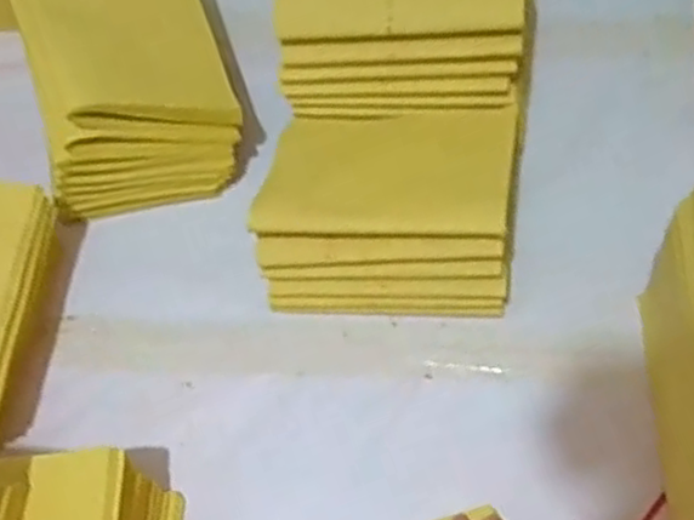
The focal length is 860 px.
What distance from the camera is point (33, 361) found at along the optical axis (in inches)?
24.11

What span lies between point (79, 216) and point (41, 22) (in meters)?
0.13

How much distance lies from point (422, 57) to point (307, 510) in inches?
11.82

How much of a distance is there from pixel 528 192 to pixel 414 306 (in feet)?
0.42

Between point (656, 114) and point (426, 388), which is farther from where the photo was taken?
point (656, 114)

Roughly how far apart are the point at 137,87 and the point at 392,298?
0.21m

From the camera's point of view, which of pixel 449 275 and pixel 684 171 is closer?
pixel 449 275

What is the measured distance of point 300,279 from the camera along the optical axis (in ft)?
1.89

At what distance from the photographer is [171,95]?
1.971ft

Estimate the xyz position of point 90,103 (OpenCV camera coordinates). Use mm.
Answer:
(-159, -94, 579)

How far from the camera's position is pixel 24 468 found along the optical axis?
49.5cm

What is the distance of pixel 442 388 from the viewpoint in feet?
1.86

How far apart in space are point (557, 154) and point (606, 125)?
1.66 inches

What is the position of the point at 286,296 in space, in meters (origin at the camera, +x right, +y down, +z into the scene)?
(-0.039, 0.026, 0.586)

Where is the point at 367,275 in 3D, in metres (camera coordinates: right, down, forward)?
(0.014, 0.012, 0.564)

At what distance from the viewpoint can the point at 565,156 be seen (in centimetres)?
63.3

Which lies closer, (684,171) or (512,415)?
(512,415)

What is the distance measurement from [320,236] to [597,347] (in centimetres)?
19.8

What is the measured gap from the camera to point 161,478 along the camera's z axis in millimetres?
559

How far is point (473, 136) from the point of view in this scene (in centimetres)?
50.7

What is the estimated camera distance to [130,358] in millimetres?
605
